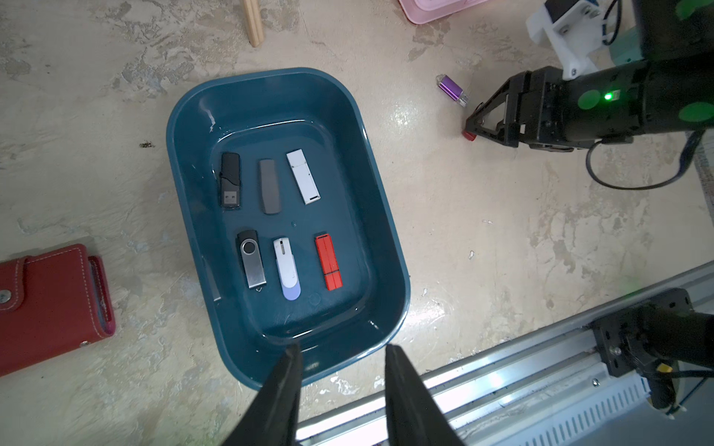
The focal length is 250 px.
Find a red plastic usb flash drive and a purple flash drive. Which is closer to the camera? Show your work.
Red plastic usb flash drive: at (323, 240), depth ≈ 26.9 cm
Purple flash drive: at (444, 82), depth ≈ 33.9 cm
Compare the depths: 26.9 < 33.9
Answer: red plastic usb flash drive
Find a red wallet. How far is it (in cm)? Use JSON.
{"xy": [55, 304], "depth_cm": 20.0}
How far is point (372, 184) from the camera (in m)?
0.236
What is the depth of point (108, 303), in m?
0.221
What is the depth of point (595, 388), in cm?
34.0
